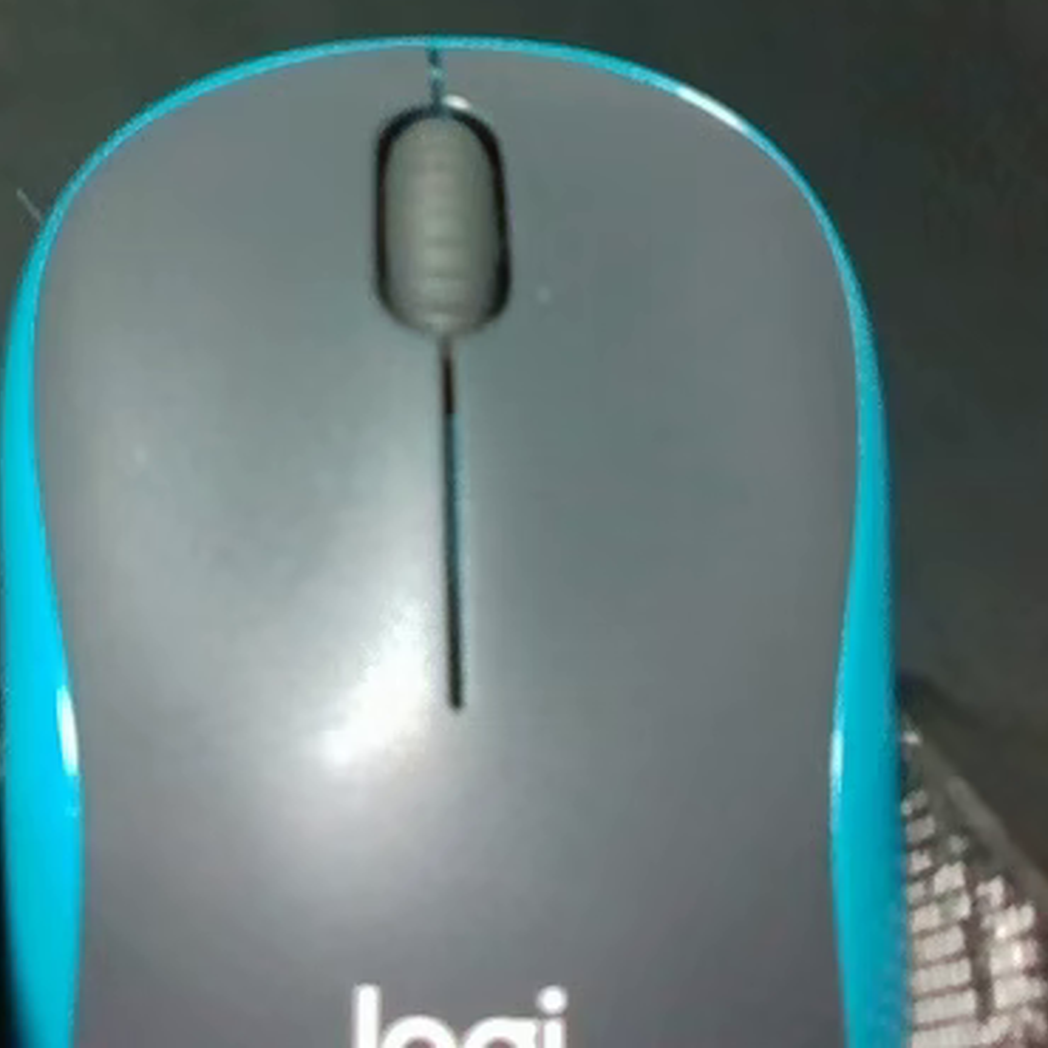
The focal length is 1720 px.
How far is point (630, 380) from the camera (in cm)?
10.7
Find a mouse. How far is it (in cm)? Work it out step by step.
Pixel: (446, 480)
Endpoints: (1, 542), (887, 542)
Size in pixels = 887 − 1 = 886 px
Actual size ≈ 5.5 cm
Distance = focal length × actual size ÷ size in pixels = 1720 × 5.5 ÷ 886 = 10.7 cm
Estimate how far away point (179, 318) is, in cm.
10.9
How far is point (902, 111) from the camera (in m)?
0.28
